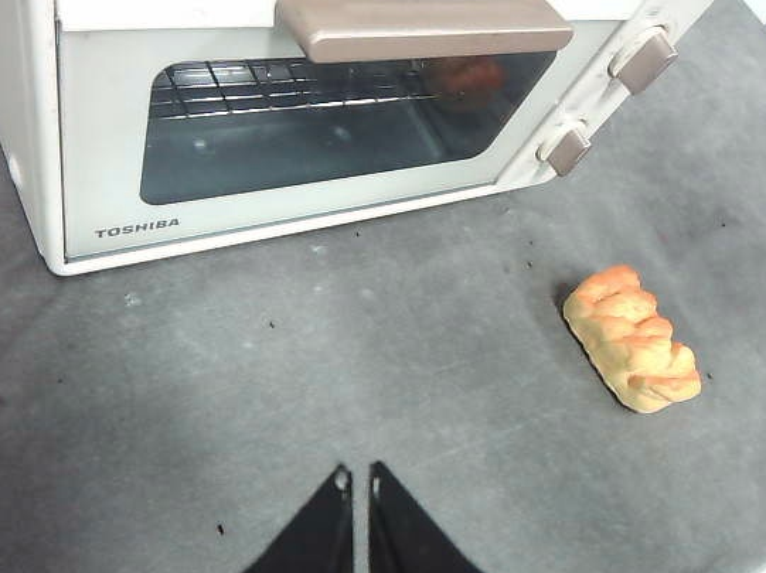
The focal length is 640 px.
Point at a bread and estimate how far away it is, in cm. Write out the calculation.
Position in the image: (649, 369)
Edge pixels: (588, 277), (672, 402)
Size in pixels = √((672 - 588)² + (402 - 277)²) = 151 px
Actual size ≈ 10.3 cm
Depth = focal length × actual size / size in pixels = 640 × 10.3 / 151 = 43.7 cm
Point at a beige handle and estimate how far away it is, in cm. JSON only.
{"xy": [333, 27], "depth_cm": 22.6}
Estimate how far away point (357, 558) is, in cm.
10.9
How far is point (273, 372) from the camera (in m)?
0.373
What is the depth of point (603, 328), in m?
0.447
